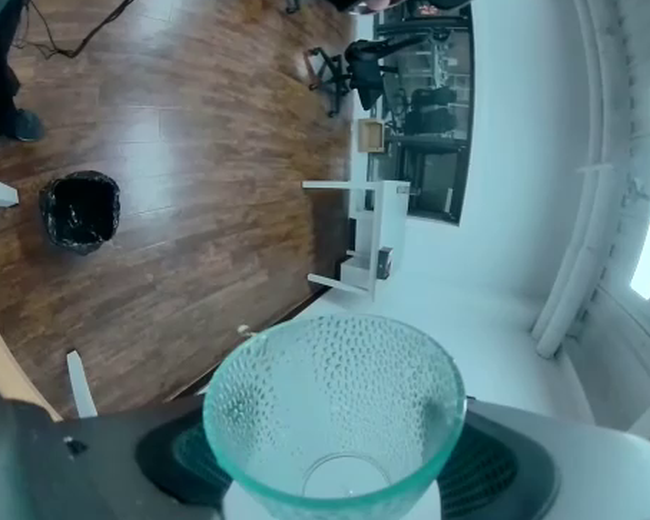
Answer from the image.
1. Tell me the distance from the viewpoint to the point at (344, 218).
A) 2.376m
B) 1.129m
A) 2.376m
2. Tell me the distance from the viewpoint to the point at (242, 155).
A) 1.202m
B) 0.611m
A) 1.202m
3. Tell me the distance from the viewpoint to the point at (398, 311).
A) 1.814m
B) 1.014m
A) 1.814m
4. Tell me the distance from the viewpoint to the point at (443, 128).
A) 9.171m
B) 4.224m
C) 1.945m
C) 1.945m
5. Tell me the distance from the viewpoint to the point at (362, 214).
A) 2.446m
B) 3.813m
A) 2.446m
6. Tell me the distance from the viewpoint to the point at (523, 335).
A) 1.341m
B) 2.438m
A) 1.341m
